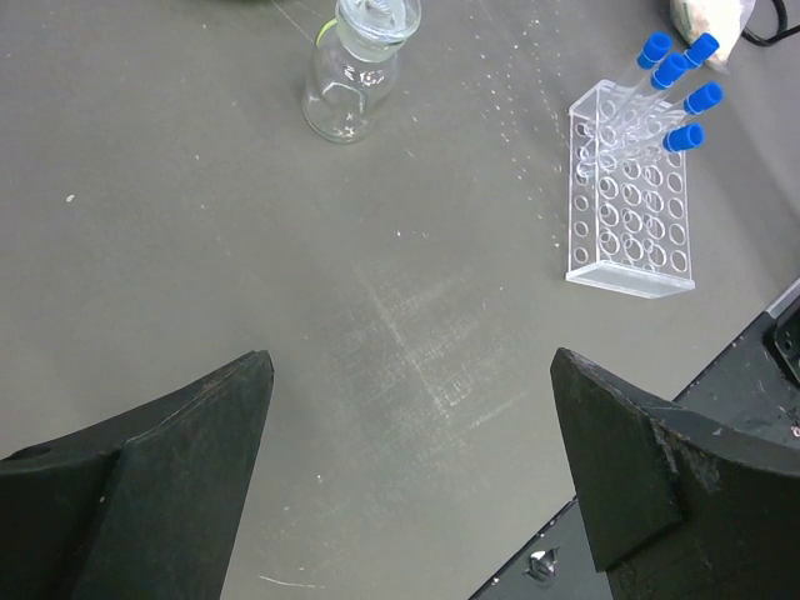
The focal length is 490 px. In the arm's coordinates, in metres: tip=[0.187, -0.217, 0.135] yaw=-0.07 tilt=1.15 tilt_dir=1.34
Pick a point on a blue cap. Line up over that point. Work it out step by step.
Blue cap: pixel (656, 46)
Spot straight below the gripper: (335, 391)
Offset right in the picture ≈ 0.154 m
Offset up in the picture ≈ 0.184 m
Picture right, in the arm's axes = (cos(yaw), sin(yaw)) = (cos(-0.07), sin(-0.07)) = (0.998, -0.070)
Picture up, in the arm's axes = (-sin(yaw), cos(yaw)) = (0.070, 0.998)
Move = offset right × picture right + offset up × picture up = 0.154 × (0.998, -0.070) + 0.184 × (0.070, 0.998) = (0.167, 0.173) m
Goal = tip + move = (0.187, -0.217) + (0.167, 0.173) = (0.354, -0.044) m
Length of the move = √(0.167² + 0.173²) = 0.240 m
Lined up to begin with (within 0.02 m)? 0.240 ≥ 0.02, so no
